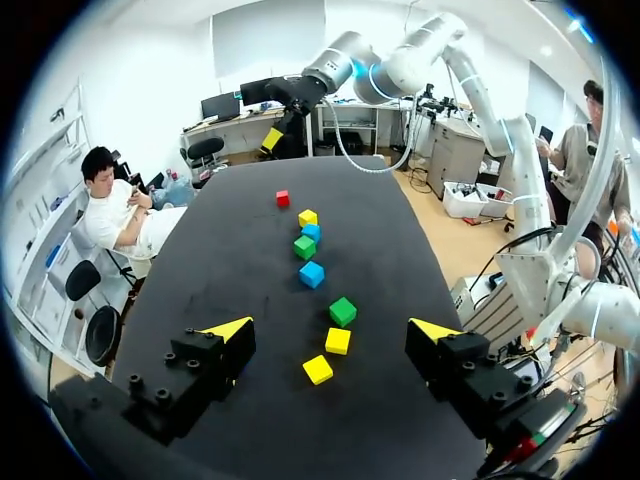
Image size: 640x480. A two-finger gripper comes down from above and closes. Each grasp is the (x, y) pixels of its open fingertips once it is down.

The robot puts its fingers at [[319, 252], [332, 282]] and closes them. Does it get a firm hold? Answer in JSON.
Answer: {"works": false, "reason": "slips"}

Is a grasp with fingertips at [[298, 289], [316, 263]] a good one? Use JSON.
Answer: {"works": true}

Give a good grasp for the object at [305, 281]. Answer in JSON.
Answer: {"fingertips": [[307, 294], [327, 269]]}

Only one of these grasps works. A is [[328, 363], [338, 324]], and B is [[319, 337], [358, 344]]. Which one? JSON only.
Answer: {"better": "B", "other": "blocked"}

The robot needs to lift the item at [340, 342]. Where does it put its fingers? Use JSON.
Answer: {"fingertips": [[321, 340], [355, 346]]}

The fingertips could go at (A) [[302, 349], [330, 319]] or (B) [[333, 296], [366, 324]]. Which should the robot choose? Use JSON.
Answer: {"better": "B", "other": "finger_hits_object"}

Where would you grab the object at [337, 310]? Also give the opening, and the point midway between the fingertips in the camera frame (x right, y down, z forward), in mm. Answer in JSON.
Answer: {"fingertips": [[323, 321], [362, 311]], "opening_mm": 63, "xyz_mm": [21, 113, 317]}

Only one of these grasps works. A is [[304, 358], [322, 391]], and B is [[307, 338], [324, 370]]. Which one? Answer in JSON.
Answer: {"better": "A", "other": "finger_hits_object"}

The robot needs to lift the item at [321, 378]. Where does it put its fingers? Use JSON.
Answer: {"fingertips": [[303, 379], [335, 363]]}

